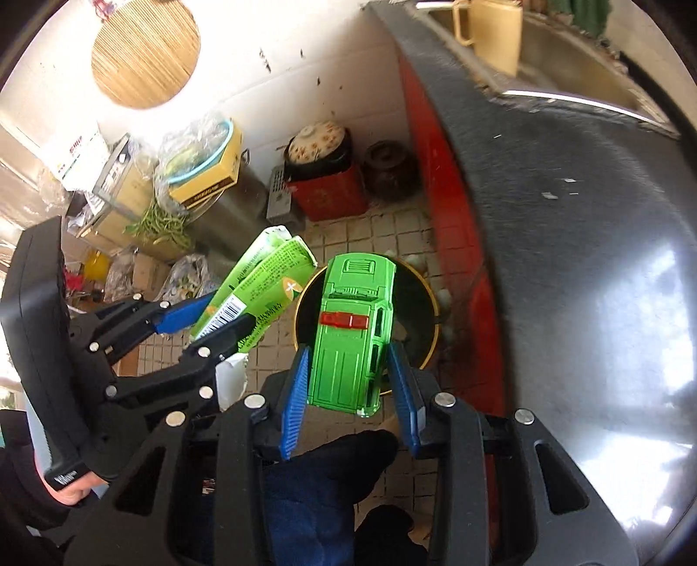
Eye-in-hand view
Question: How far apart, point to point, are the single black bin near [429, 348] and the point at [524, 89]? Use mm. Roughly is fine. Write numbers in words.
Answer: three hundred eighty-three millimetres

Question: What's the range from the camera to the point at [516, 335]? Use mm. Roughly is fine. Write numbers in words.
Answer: one hundred thirty millimetres

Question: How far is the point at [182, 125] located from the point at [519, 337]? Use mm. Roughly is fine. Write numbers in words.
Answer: one thousand two hundred forty millimetres

